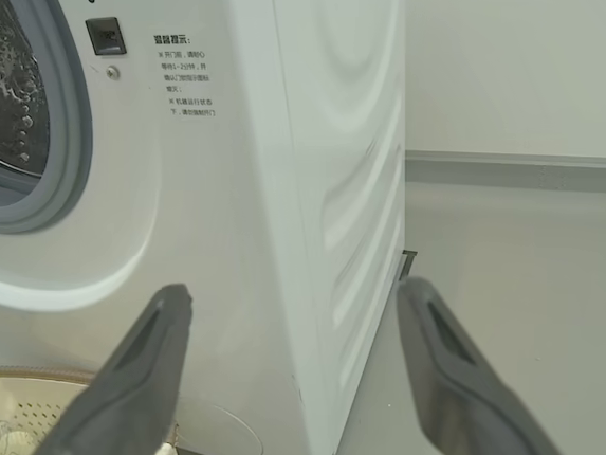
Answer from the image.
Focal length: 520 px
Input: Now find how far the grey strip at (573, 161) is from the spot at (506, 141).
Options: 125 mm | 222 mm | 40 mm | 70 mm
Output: 125 mm
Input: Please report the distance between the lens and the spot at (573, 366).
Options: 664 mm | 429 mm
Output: 664 mm
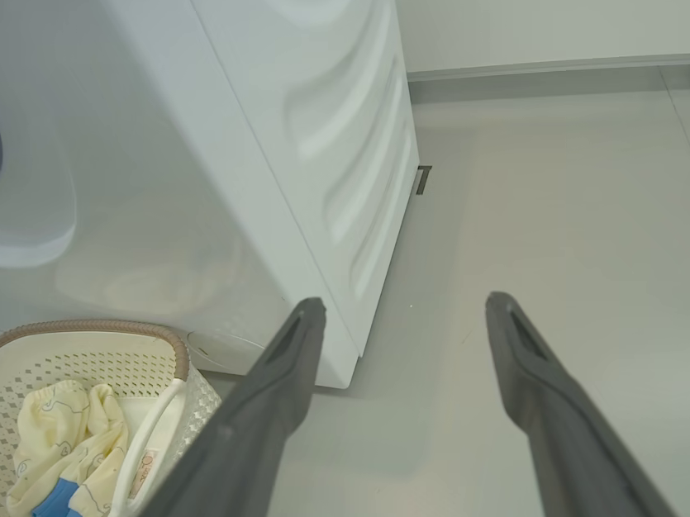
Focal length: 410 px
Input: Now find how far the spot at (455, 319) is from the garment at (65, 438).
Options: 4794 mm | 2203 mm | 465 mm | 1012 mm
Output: 465 mm
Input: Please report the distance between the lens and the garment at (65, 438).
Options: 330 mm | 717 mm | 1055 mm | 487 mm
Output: 487 mm
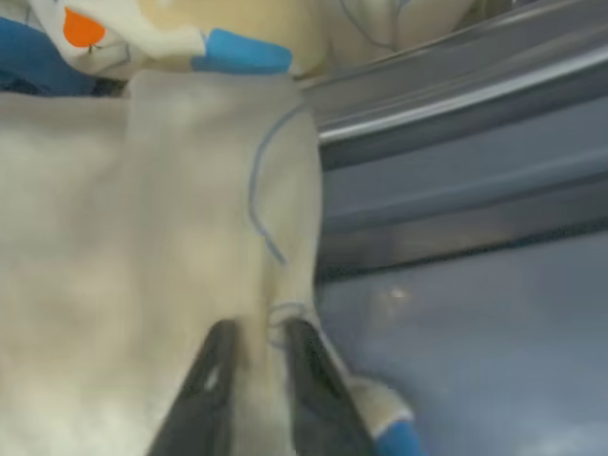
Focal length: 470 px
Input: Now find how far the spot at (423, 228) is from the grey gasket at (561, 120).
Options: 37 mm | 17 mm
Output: 37 mm
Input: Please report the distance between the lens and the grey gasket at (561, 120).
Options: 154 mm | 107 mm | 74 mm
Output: 107 mm
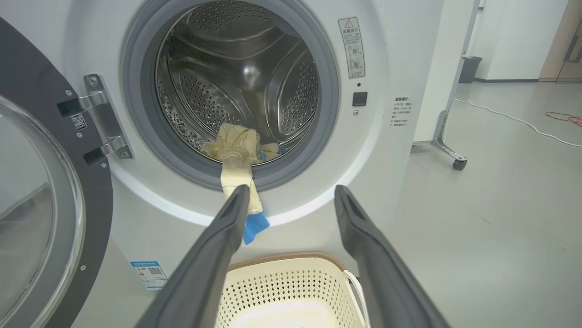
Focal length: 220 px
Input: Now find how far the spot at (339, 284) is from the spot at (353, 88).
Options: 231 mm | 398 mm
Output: 398 mm
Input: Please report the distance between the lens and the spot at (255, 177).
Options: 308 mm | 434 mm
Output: 434 mm
